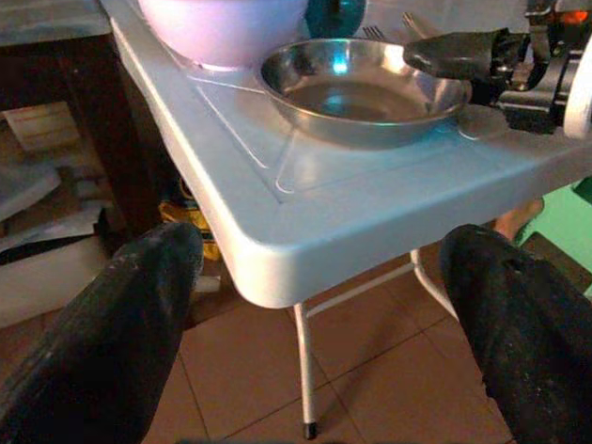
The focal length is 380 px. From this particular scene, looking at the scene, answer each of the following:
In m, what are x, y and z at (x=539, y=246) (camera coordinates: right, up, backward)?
(0.725, -0.074, -1.131)

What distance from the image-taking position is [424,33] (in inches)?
14.52

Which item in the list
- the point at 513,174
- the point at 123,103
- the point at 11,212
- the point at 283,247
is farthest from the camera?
the point at 11,212

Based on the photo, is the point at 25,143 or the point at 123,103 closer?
the point at 123,103

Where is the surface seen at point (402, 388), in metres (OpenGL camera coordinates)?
(0.238, -0.371, -0.852)

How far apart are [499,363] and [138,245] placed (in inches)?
2.96

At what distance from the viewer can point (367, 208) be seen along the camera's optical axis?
0.644 feet

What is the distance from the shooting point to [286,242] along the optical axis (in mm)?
176

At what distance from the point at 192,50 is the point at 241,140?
10.9 cm

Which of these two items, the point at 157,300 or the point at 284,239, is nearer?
the point at 157,300

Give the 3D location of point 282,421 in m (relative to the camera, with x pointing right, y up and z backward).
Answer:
(-0.029, -0.420, -0.803)

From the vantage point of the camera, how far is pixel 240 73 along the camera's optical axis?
0.318m

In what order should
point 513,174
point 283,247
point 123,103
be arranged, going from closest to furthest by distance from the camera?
point 283,247
point 513,174
point 123,103

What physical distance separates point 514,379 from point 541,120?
7.57 inches

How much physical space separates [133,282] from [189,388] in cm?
87.4

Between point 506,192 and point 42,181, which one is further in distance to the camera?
point 42,181

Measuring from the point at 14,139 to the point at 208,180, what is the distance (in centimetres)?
100.6

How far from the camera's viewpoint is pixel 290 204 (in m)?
0.198

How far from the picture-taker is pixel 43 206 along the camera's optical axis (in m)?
0.853

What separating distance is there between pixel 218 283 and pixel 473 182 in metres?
0.883

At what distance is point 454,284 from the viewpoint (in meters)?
0.092

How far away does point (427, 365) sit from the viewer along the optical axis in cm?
88.7

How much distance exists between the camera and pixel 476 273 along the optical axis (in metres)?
0.083
